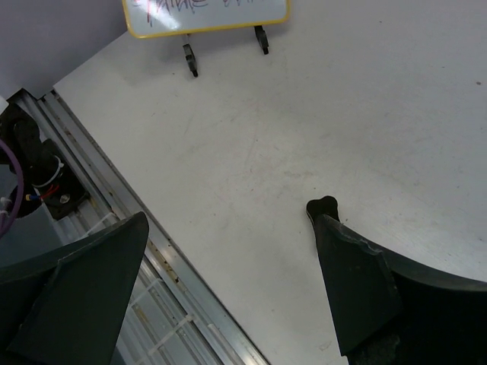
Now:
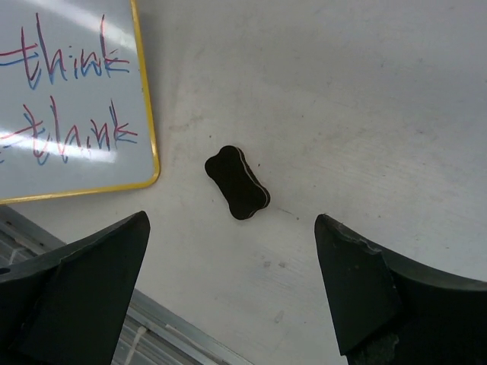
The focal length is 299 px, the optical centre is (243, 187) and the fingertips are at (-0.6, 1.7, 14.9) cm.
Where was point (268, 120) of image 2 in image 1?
[363, 193]
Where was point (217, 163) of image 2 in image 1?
[319, 206]
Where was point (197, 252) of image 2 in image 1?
[271, 267]
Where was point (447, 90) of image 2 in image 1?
out of view
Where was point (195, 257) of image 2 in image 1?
[267, 270]
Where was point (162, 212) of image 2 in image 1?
[254, 228]
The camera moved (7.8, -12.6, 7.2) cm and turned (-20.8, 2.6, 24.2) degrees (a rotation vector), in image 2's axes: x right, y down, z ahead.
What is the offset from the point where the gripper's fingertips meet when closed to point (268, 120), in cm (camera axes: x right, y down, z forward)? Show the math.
In image 1: (363, 193)
Lens distortion: small
With the camera's turn undone = (363, 193) rotated by (20.8, -2.6, -24.2) degrees = (325, 32)
Disparity in y = 32 − 120 = -88 px
Pixels from centre = 32 − 187 = -155 px
Depth = (focal length × move down − pixels from centre × move ahead) ÷ disparity = (299 × (-12.6) − (-155) × 7.2) ÷ (-88) = (-3767.4 − (-1116)) ÷ (-88) = -2651.4 ÷ (-88) = 30.1 cm
Right of the camera = (x − centre x) × depth ÷ focal length = (268 − 243) × 30.1 ÷ 299 = 2.5 cm
Down from the camera = (y − centre y) × depth ÷ focal length = (120 − 187) × 30.1 ÷ 299 = -6.7 cm
From the fingertips = (right, down, depth) − fingertips = (2.5, -6.7, 30.1) − (-0.6, 1.7, 14.9) = (3.1, -8.4, 15.2) cm
Between the fingers? no
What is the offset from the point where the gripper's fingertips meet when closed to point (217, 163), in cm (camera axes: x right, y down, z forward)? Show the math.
In image 1: (319, 206)
Lens distortion: small
With the camera's turn undone = (319, 206) rotated by (20.8, -2.6, -24.2) degrees = (287, 66)
Disparity in y = 66 − 163 = -97 px
Pixels from centre = 66 − 187 = -121 px
Depth = (focal length × move down − pixels from centre × move ahead) ÷ disparity = (299 × (-12.6) − (-121) × 7.2) ÷ (-97) = (-3767.4 − (-871.2)) ÷ (-97) = -2896.2 ÷ (-97) = 29.9 cm
Right of the camera = (x − centre x) × depth ÷ focal length = (217 − 243) × 29.9 ÷ 299 = -2.6 cm
Down from the camera = (y − centre y) × depth ÷ focal length = (163 − 187) × 29.9 ÷ 299 = -2.4 cm
From the fingertips = (right, down, depth) − fingertips = (-2.6, -2.4, 29.9) − (-0.6, 1.7, 14.9) = (-2.0, -4.1, 15.0) cm
Between the fingers? no
